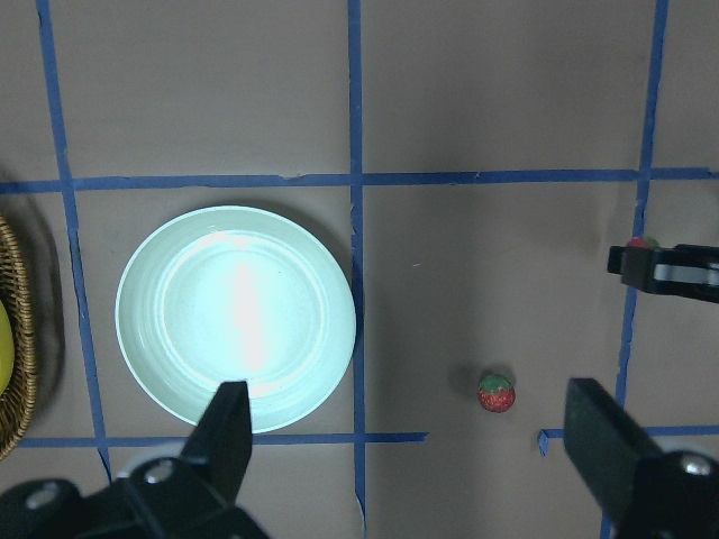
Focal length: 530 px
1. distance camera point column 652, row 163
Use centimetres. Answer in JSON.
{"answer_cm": 43.4}
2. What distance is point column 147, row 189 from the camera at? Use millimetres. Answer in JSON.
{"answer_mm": 433}
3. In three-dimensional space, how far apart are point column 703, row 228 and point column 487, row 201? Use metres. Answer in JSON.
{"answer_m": 0.188}
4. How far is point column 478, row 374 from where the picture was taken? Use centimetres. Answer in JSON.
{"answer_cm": 47.2}
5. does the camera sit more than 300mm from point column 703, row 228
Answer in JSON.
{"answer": true}
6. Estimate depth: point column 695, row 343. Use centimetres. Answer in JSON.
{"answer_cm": 46.8}
